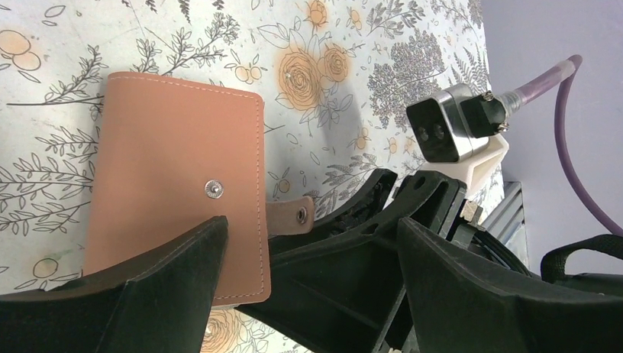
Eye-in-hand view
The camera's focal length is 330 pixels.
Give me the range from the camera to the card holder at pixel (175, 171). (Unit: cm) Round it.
15 centimetres
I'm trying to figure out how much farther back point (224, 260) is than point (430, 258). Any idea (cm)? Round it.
4 centimetres
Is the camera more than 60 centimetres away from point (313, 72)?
no
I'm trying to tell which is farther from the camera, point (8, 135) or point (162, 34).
point (162, 34)
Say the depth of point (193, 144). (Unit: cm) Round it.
15 centimetres
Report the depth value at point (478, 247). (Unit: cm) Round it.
16 centimetres
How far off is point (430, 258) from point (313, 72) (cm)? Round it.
18 centimetres
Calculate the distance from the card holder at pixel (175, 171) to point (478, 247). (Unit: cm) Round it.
15 centimetres
